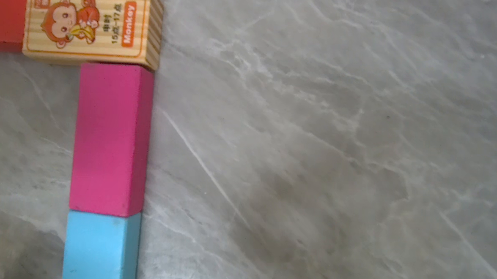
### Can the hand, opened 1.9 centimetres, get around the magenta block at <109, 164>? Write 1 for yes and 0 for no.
0

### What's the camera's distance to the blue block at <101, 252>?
Maybe 12.3 centimetres.

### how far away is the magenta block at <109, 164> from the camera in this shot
The magenta block at <109, 164> sits about 12.2 centimetres away.

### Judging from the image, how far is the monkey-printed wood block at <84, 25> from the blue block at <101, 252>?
Best guess: 9.3 centimetres.

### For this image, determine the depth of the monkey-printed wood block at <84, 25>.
I'd estimate 12.6 centimetres.

